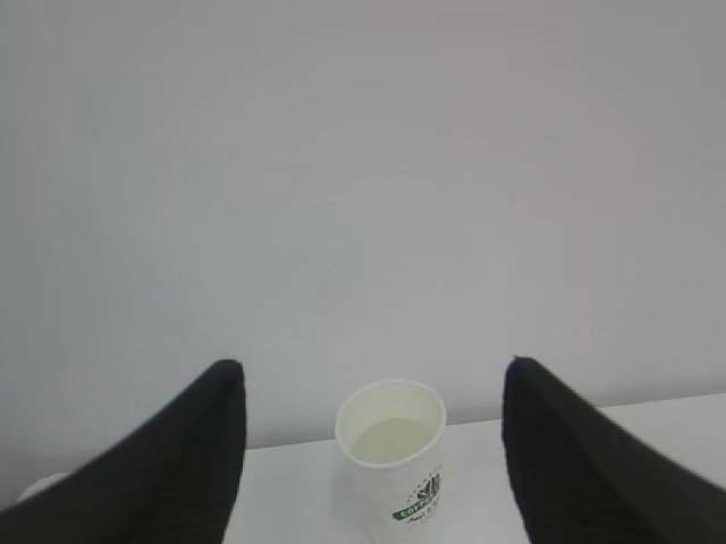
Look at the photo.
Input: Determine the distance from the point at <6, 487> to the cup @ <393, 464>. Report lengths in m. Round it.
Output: About 0.50 meters.
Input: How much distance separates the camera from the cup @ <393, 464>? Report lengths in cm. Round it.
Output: About 37 centimeters.
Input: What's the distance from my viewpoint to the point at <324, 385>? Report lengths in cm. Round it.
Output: About 57 centimeters.
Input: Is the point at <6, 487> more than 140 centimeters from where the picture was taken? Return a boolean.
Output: False
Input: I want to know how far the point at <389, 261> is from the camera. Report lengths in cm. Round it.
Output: About 50 centimeters.
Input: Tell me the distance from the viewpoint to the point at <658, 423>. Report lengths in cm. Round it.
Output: About 54 centimeters.
